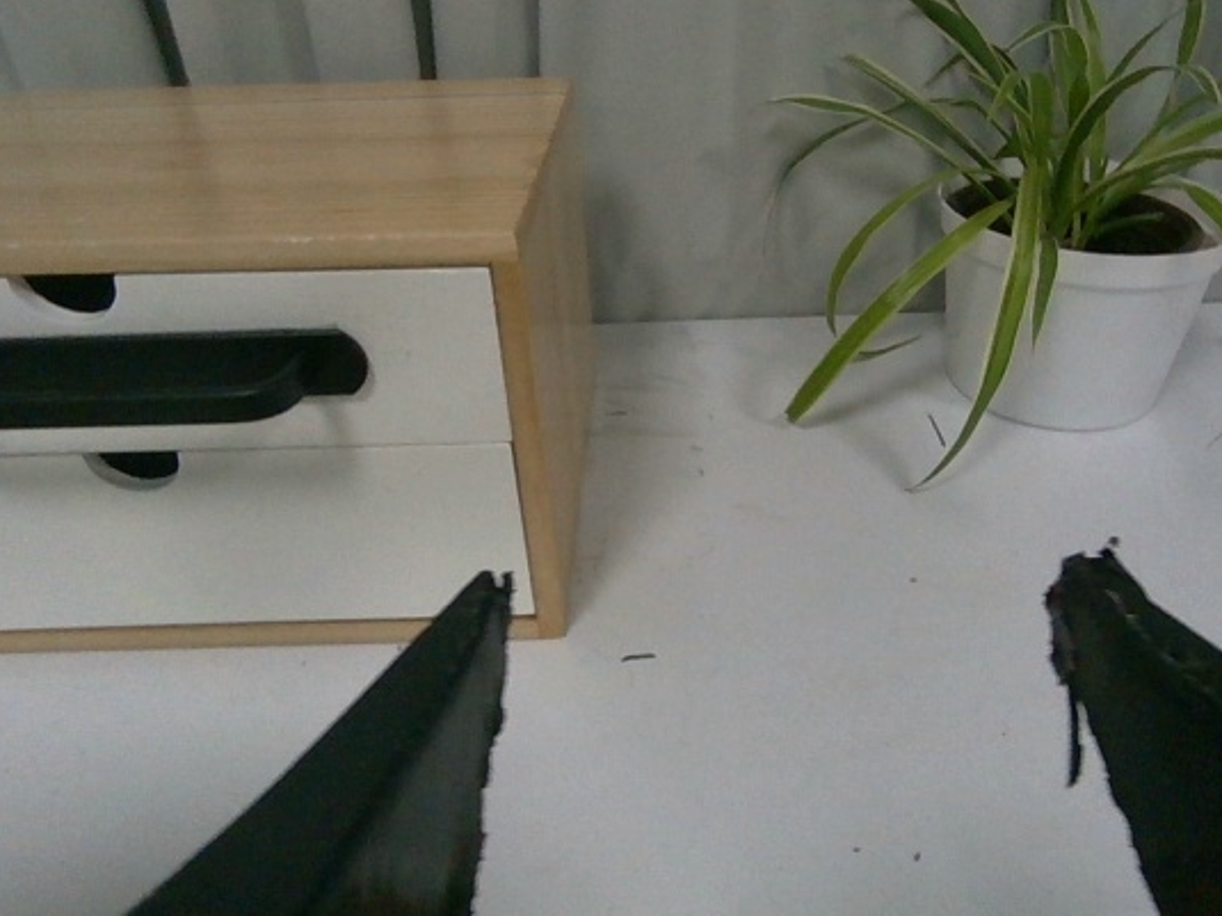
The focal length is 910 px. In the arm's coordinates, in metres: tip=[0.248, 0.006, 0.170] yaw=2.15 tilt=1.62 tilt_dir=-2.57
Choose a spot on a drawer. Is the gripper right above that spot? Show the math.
Drawer: at (284, 533)
Going straight down, the gripper lands: below the image
Offset right in the image ~ -0.180 m
Offset up in the image ~ 0.242 m
Image right, in the arm's axes = (cos(yaw), sin(yaw)) = (cos(2.15), sin(2.15)) = (-0.547, 0.837)
Image up, in the arm's axes = (-sin(yaw), cos(yaw)) = (-0.837, -0.547)
Move = offset right * image right + offset up * image up = -0.180 * (-0.547, 0.837) + 0.242 * (-0.837, -0.547) = (-0.104, -0.283) m
Goal = tip + move = (0.248, 0.006) + (-0.104, -0.283) = (0.144, -0.277) m
Distance to move = sqrt((-0.104)**2 + (-0.283)**2) = 0.302 m
Lined up (within 0.02 m)? 0.302 >= 0.02, so no
